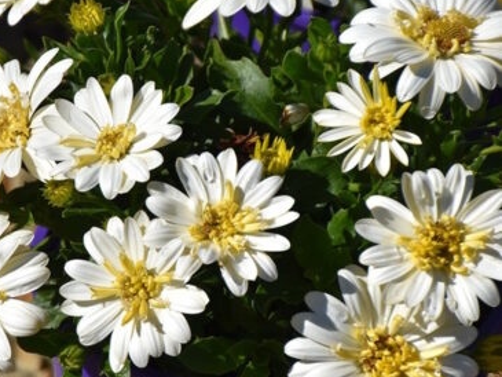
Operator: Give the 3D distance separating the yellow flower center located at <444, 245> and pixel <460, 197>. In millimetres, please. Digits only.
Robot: 15
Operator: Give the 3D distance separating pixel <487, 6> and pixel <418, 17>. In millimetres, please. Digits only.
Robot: 25
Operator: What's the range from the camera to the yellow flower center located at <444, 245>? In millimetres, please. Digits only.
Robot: 472
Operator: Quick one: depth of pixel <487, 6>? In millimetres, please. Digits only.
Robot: 515
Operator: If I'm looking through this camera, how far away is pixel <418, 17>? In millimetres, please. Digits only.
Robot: 504
